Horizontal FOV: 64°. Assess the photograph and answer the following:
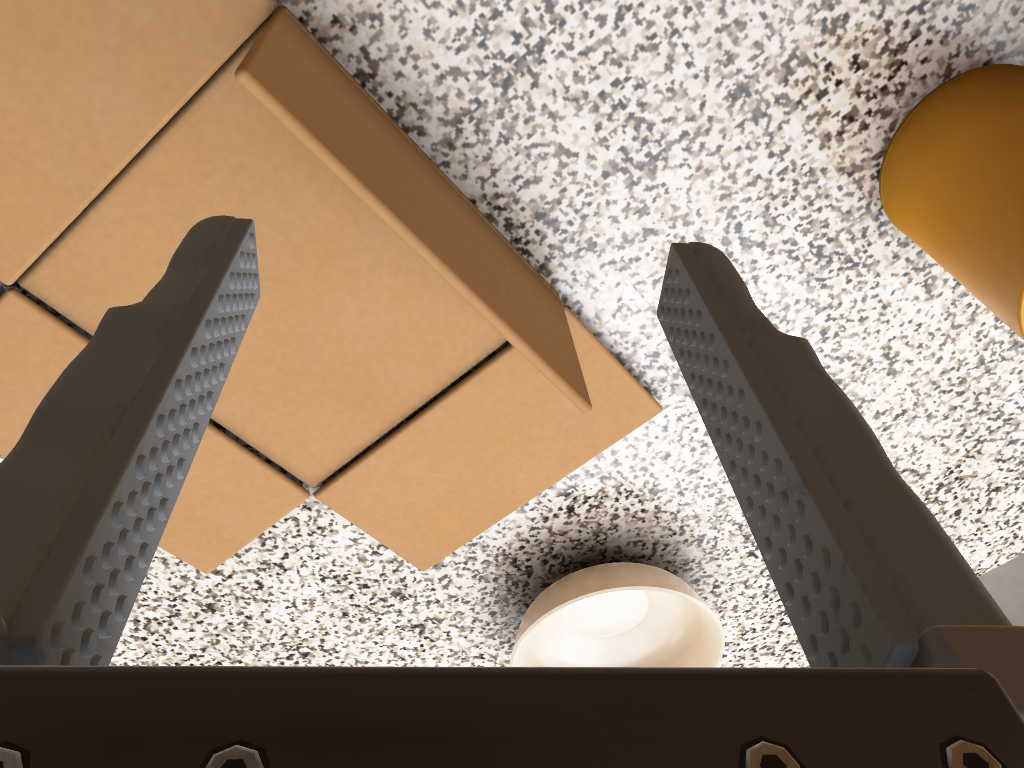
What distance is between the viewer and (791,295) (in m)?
0.519

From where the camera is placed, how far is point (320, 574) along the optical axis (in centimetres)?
62.5

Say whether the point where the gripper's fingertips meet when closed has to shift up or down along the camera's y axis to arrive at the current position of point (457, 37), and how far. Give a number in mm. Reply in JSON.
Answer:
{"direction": "up", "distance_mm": 149}

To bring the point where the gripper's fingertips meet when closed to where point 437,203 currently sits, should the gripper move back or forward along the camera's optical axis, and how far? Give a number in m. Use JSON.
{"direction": "forward", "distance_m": 0.237}

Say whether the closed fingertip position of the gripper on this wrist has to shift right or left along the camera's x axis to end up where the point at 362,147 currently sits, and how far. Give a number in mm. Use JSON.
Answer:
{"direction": "left", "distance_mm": 56}

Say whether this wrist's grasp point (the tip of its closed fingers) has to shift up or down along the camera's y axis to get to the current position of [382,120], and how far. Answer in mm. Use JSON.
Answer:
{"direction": "up", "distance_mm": 108}

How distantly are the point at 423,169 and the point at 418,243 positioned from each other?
8.7 centimetres

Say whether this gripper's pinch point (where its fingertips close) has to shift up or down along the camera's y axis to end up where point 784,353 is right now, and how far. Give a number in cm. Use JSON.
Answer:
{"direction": "down", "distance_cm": 1.8}

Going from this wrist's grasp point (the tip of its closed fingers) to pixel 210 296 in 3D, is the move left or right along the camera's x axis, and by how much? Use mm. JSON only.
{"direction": "left", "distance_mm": 38}

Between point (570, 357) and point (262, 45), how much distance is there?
0.206 m

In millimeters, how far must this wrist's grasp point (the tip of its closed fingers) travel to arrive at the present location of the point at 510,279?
265

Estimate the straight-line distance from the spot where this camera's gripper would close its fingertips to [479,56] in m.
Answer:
0.289

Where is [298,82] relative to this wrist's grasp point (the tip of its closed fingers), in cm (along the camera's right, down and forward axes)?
(-7.9, -10.2, 17.6)

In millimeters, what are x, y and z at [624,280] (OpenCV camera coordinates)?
(68, -63, 502)

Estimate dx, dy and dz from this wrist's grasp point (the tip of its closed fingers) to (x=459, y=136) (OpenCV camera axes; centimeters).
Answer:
(-1.9, -10.9, 27.5)

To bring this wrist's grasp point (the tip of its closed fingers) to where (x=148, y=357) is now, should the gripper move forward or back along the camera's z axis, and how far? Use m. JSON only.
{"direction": "back", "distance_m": 0.053}

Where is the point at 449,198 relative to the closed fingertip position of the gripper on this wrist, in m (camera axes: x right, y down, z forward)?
(-0.023, -0.073, 0.261)

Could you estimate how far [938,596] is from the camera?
0.287 ft

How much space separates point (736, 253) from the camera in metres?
0.498

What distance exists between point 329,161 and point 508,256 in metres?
0.149
